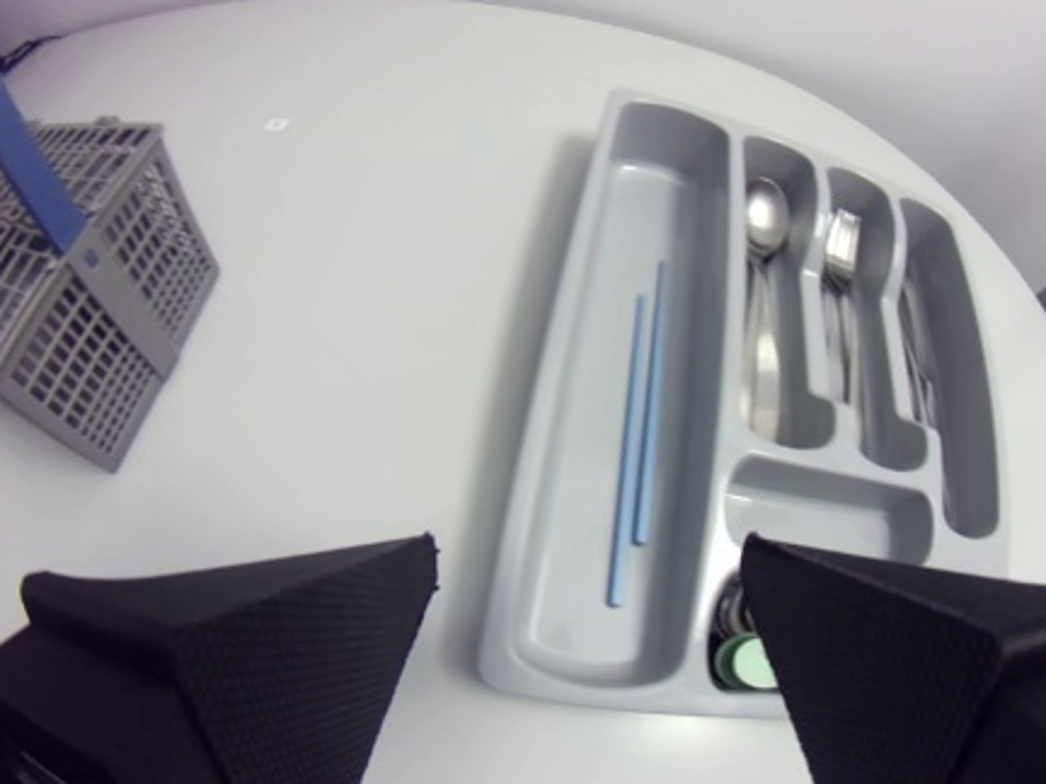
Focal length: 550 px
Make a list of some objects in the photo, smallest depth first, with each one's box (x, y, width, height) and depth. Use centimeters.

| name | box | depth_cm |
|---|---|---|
| green round cap | [714, 634, 63, 56] | 22.5 |
| blue chopstick | [605, 298, 39, 309] | 24.6 |
| gray cutlery tray | [479, 94, 528, 622] | 27.0 |
| silver spoon | [741, 177, 48, 263] | 35.3 |
| silver fork | [823, 208, 39, 196] | 36.8 |

